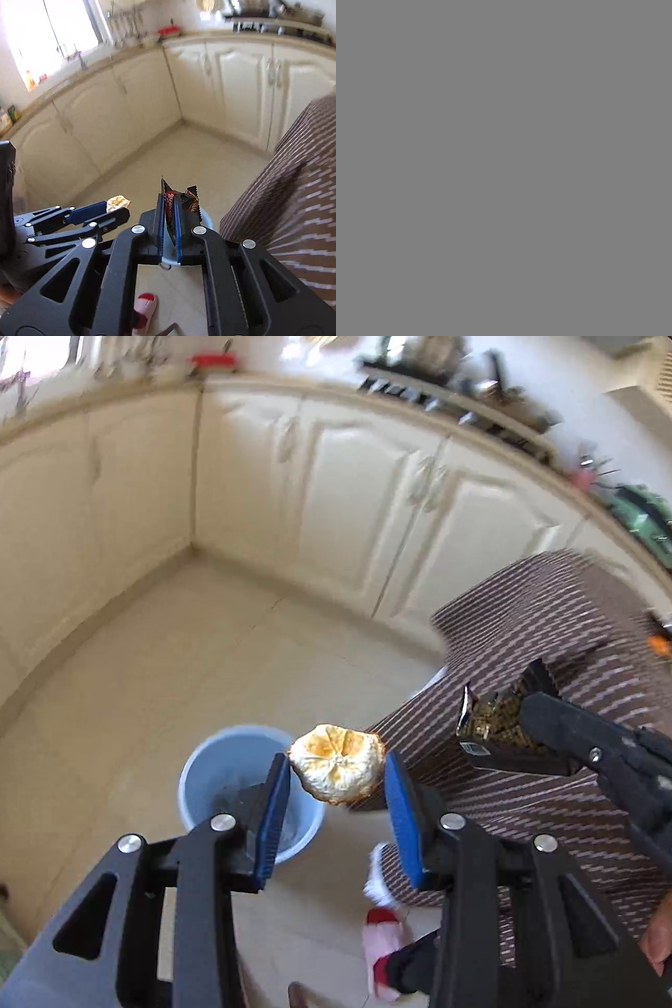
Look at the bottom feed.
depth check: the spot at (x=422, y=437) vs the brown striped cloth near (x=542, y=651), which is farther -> Probably the spot at (x=422, y=437).
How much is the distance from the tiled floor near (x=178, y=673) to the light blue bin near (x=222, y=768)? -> 43.1 cm
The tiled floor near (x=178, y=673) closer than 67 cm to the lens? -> no
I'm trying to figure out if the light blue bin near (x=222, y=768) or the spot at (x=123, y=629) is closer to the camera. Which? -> That's the light blue bin near (x=222, y=768).
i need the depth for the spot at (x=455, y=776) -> 34.4 cm or so.
